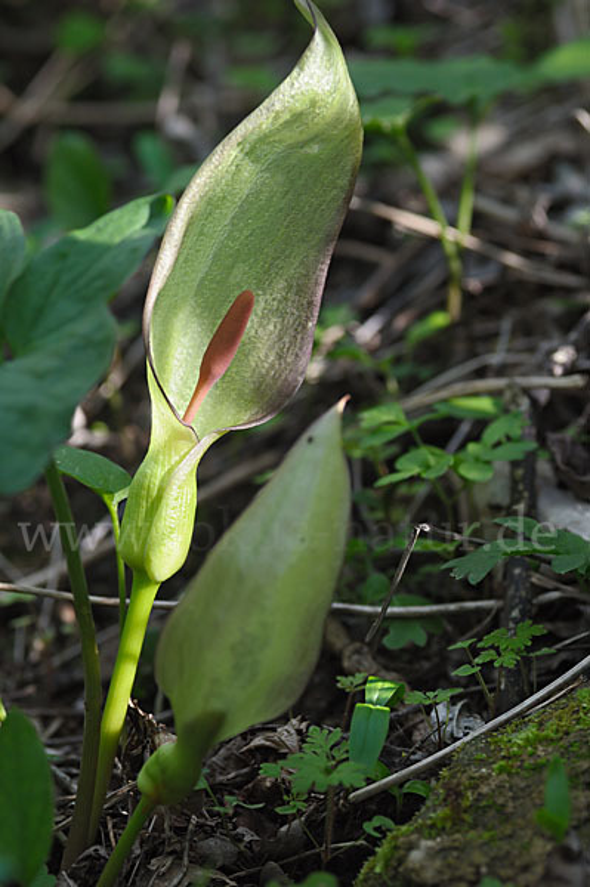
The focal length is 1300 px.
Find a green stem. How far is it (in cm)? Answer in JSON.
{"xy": [87, 665], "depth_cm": 44.1}
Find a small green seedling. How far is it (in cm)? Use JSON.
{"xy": [465, 457], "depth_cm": 54.3}
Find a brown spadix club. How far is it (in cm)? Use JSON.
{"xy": [221, 351], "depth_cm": 44.1}
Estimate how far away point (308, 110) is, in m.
0.453
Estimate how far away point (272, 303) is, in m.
0.455
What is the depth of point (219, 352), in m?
0.441
